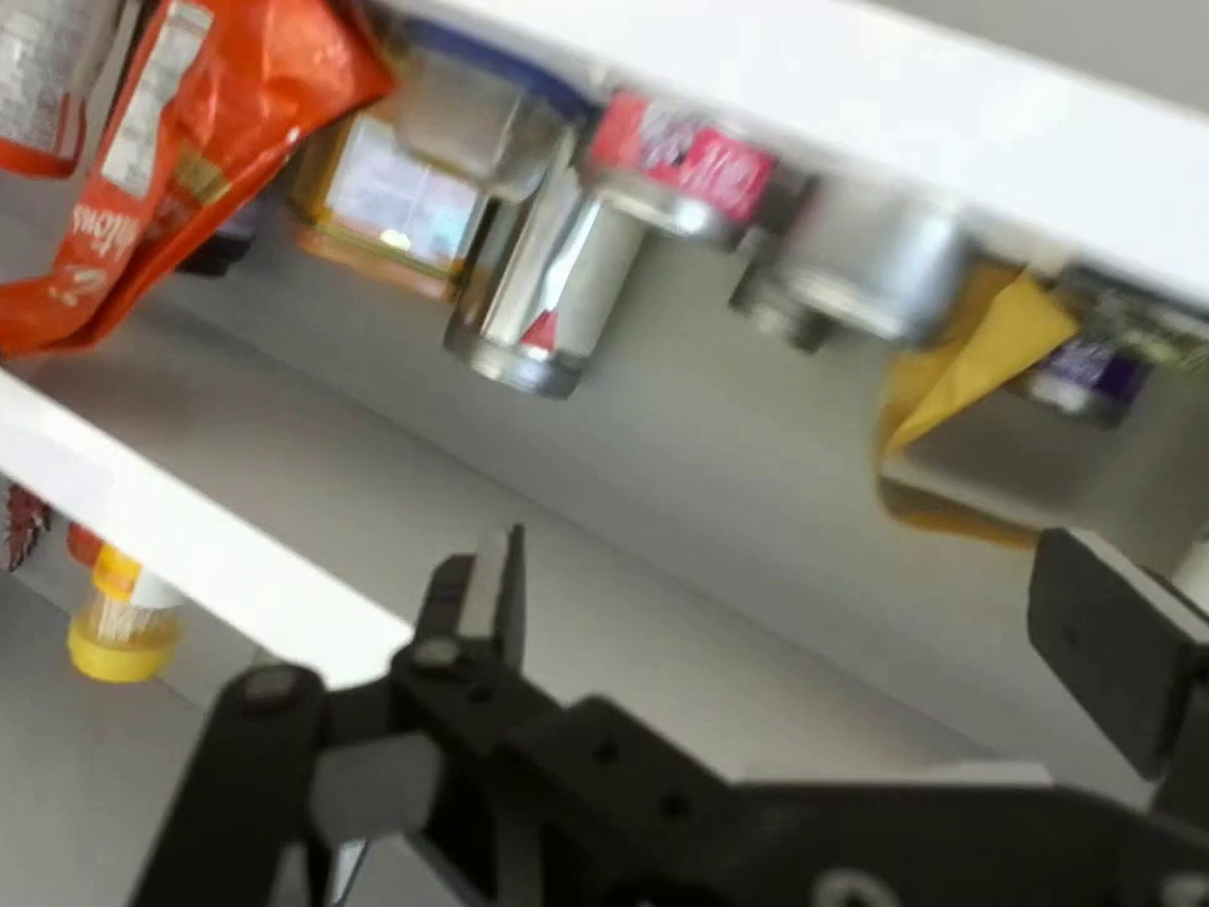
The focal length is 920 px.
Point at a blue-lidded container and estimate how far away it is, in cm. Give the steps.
Location: (489, 111)
Edges: (406, 76), (559, 152)
Size in the image = √((559 − 406)² + (152 − 76)²) = 171 px
True size ≈ 7.0 cm
Distance = focal length × true size / size in the image = 920 × 7.0 / 171 = 37.7 cm
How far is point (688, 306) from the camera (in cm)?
48.8
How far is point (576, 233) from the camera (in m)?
0.440
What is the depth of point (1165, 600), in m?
0.131
